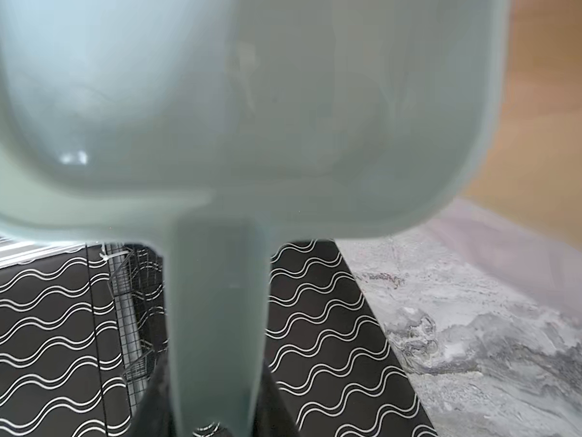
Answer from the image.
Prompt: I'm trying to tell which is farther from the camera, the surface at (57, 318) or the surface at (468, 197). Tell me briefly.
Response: The surface at (57, 318), by depth.

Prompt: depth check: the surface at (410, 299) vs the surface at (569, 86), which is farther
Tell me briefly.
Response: The surface at (410, 299), by depth.

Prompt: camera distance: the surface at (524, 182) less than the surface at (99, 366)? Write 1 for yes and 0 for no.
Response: 1

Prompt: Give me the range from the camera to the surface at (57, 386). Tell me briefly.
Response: Around 43.6 centimetres.

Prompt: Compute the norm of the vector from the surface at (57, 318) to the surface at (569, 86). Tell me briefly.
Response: Close to 67.0 centimetres.

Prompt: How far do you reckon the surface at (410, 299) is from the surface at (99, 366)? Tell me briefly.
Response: 47.0 centimetres

